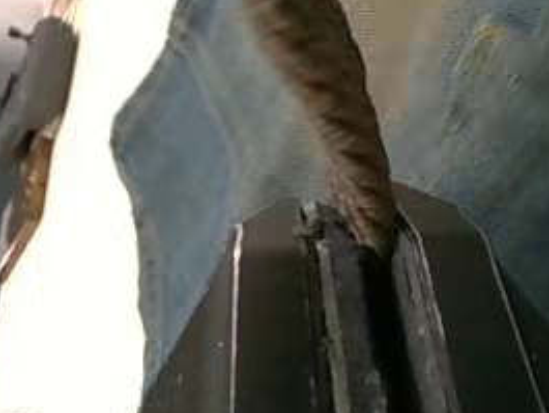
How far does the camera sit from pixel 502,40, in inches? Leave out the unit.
5.8

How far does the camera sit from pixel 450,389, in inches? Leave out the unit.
2.4

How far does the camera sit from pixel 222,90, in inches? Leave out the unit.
12.6

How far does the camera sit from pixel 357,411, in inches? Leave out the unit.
2.4

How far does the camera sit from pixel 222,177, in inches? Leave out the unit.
11.5

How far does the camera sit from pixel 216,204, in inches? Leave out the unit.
11.4

